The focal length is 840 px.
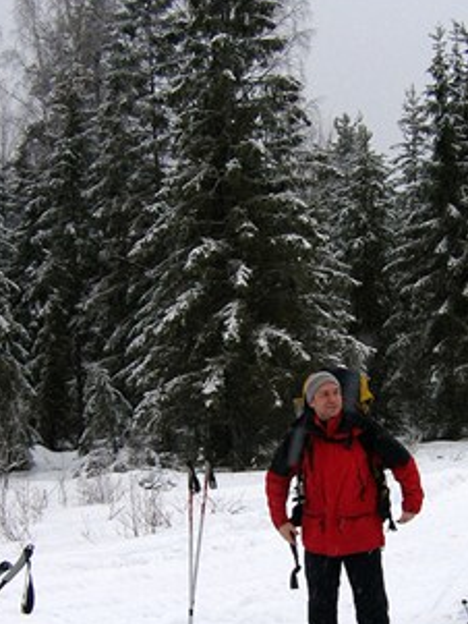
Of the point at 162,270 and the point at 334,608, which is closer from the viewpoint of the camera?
the point at 334,608

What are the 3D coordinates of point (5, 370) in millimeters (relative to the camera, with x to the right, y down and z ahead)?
(-6160, 1601, 23194)

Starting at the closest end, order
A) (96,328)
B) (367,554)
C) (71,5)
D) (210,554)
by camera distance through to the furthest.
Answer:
(367,554)
(210,554)
(96,328)
(71,5)

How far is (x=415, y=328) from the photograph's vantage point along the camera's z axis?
27.1 m

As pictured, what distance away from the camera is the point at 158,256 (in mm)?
21349

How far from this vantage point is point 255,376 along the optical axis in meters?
16.4

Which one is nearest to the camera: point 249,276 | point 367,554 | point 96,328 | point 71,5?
point 367,554

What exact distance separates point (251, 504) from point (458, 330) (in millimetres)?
15756

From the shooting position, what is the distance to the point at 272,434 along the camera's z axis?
1789 cm

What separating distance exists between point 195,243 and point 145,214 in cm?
444

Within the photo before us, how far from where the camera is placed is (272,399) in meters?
16.6

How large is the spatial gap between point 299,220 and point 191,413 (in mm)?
4500

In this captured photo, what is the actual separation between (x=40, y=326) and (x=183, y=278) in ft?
36.3

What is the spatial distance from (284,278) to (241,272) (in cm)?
161

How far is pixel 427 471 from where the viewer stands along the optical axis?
15.3 m

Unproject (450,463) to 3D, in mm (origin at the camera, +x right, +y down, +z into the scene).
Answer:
(4638, 3233, 17618)

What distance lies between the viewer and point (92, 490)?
1283 cm

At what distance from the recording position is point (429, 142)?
91.3 ft

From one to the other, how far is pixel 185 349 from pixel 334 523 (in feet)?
42.8

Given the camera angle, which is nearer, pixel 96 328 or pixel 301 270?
pixel 301 270

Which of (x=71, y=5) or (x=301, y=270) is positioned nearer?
(x=301, y=270)

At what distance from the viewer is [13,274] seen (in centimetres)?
2968

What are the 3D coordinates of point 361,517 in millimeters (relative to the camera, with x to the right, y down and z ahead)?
(721, 1161, 4662)
